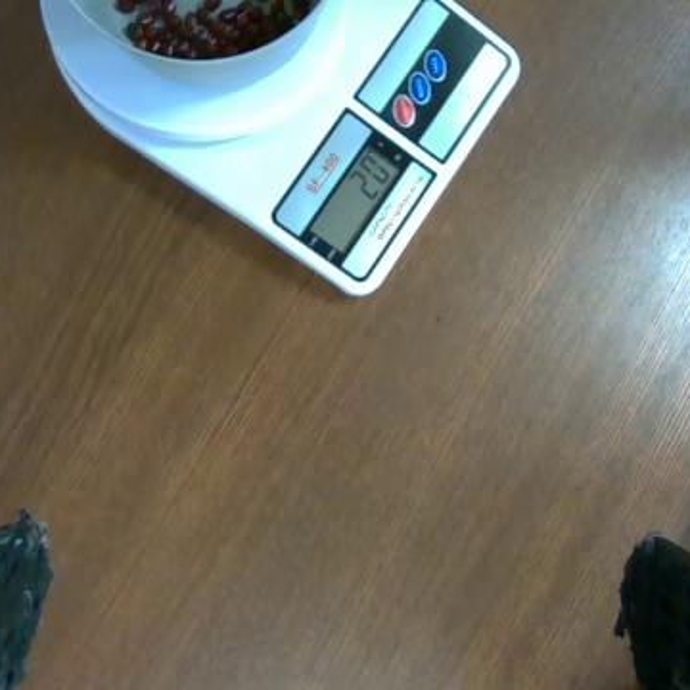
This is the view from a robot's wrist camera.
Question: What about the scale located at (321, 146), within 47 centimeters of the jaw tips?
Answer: yes

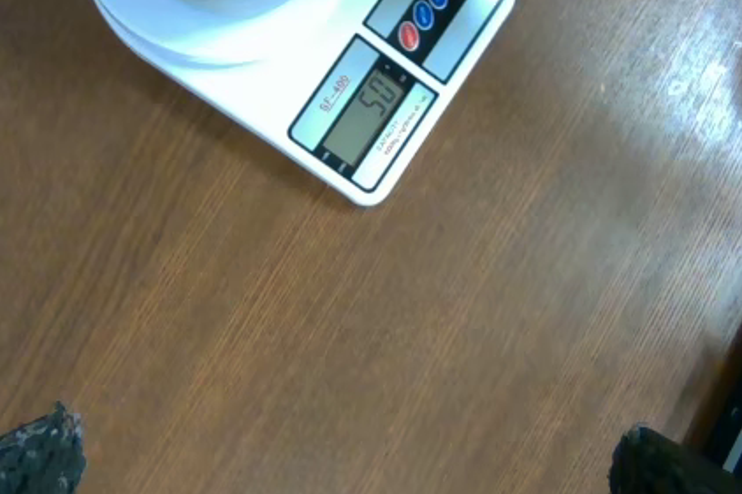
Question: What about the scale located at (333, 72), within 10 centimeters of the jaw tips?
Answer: no

